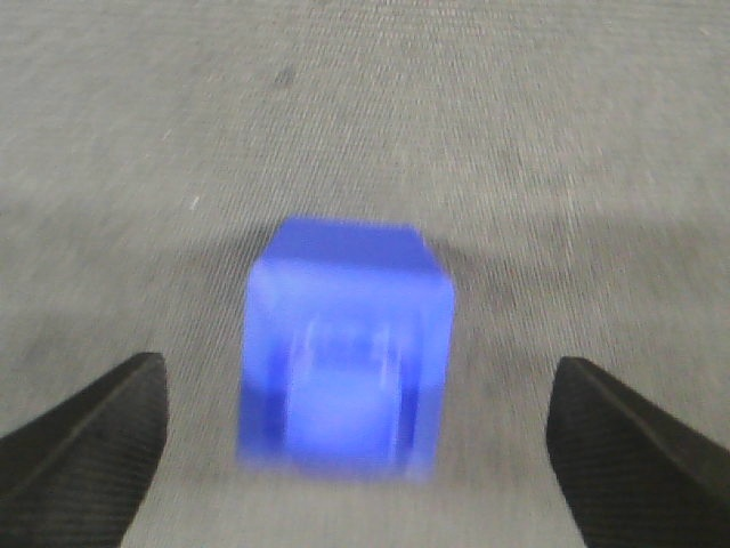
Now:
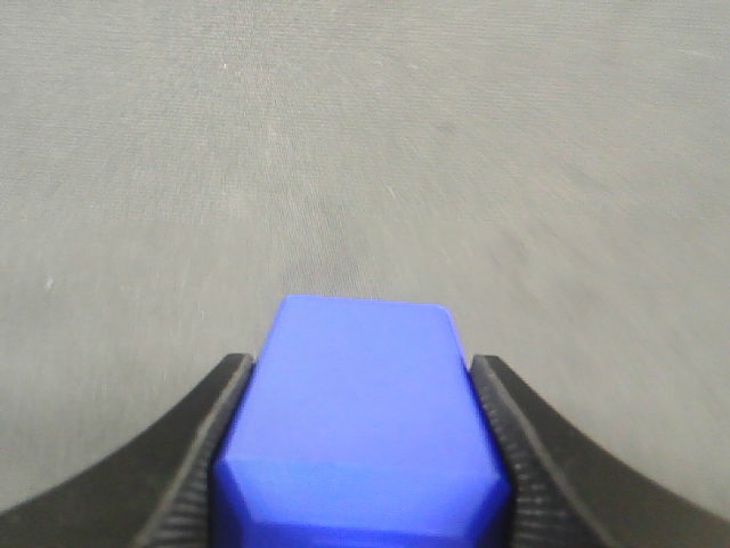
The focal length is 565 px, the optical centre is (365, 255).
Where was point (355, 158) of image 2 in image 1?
[131, 133]
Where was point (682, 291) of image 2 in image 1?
[671, 344]
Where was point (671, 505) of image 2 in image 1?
on the gripper
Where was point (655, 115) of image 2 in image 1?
[667, 41]
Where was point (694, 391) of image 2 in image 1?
hidden
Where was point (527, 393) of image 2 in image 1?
on the gripper
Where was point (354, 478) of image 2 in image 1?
moved
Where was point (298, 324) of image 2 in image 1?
moved
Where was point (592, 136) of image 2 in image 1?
[554, 84]
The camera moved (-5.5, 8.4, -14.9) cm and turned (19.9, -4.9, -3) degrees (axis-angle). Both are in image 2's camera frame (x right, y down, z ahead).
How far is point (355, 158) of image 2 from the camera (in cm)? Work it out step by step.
Same point in image 1: (131, 133)
Lens distortion: small
Corrected for the turn = (131, 133) rotated by (-19.9, 4.9, 3) degrees = (191, 322)
Shift in x = 191 - 355 = -164 px
Pixels from centre = 191 - 365 = -174 px
Depth = (focal length * move right - pixels from centre * move ahead) / shift = (565 * (-5.5) - (-174) * (-14.9)) / (-164) = (-3107.5 - 2592.6) / (-164) = -5700.1 / (-164) = 34.8 cm
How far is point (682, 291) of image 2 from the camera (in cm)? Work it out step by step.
Same point in image 1: (671, 344)
Lens distortion: small
Corrected for the turn = (671, 344) rotated by (-19.9, 4.9, 3) degrees = (774, 601)
Shift in y = 601 - 291 = 310 px
Pixels from centre = 601 - 255 = 346 px
Depth = (focal length * move down - pixels from centre * move ahead) / shift = (565 * 8.4 - 346 * (-14.9)) / 310 = (4746 - (-5155.4)) / 310 = 9901.4 / 310 = 31.9 cm
